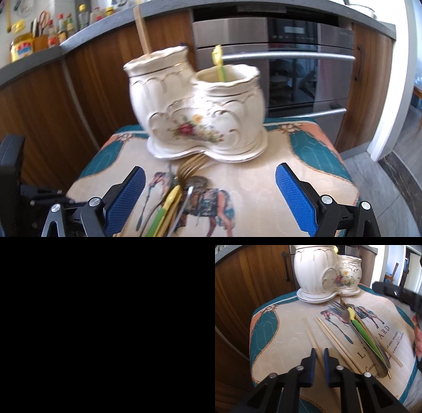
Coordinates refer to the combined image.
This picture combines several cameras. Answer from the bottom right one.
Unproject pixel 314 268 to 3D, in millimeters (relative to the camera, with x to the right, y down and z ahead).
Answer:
(-7, -108, 132)

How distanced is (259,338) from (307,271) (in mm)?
157

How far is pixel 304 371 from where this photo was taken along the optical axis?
7.5cm

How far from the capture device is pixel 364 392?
0.051 metres

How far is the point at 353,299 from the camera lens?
0.228 meters

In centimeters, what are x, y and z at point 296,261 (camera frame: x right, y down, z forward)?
(-4.2, -13.2, 13.0)

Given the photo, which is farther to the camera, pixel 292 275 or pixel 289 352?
pixel 292 275

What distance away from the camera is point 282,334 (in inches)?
6.04

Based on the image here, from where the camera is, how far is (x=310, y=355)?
0.104 m

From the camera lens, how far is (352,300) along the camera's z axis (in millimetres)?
224

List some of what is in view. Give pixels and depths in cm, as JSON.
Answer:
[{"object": "fork", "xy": [340, 311], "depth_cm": 18.9}, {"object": "quilted mat", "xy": [291, 347], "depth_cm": 13.5}, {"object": "white ceramic double-pot holder", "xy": [320, 267], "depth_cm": 13.1}]

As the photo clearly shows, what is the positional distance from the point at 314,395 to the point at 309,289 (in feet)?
0.620

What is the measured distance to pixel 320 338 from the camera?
0.147 metres

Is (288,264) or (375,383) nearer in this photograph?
(375,383)

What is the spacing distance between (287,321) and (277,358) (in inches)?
3.09

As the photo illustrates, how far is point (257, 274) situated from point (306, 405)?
432mm

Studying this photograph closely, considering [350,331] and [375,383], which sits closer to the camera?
[375,383]

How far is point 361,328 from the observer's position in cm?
14.4
